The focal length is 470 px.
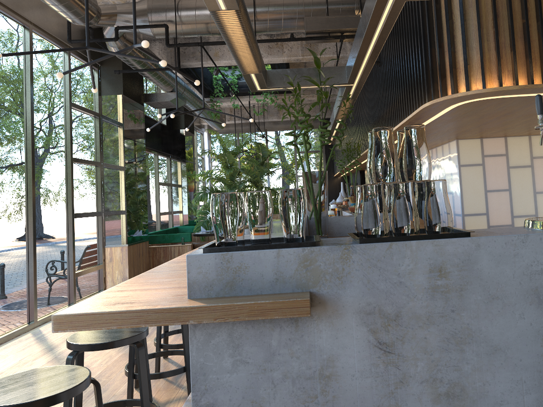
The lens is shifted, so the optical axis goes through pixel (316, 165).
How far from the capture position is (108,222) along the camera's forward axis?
25.4ft

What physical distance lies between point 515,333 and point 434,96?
7.49ft

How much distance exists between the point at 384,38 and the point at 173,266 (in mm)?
1799

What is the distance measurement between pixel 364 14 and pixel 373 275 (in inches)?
66.3

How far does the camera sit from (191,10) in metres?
5.78

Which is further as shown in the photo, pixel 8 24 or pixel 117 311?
pixel 8 24

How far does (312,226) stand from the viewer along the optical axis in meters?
3.53

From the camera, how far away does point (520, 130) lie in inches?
220

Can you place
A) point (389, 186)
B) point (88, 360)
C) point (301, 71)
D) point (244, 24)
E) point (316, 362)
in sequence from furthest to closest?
point (88, 360) → point (301, 71) → point (244, 24) → point (389, 186) → point (316, 362)

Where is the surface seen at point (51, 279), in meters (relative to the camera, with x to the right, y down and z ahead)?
(-3.49, 1.49, 6.20)

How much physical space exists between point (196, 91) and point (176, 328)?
25.5 ft

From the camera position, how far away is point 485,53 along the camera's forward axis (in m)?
3.35

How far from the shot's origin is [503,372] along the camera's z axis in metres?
1.62

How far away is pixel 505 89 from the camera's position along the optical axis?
322 cm

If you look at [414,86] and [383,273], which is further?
[414,86]

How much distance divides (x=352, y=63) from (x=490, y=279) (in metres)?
2.21

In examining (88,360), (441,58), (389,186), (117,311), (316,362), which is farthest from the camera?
(88,360)

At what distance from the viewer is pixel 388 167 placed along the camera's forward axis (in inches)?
67.4

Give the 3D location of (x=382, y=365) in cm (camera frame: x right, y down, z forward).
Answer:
(23, 69, 162)

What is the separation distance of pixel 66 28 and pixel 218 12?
18.2 ft

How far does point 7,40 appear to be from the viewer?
5.55 metres

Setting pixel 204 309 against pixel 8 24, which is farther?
pixel 8 24

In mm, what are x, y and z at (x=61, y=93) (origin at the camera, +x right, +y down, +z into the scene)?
(-3644, -1043, 6734)
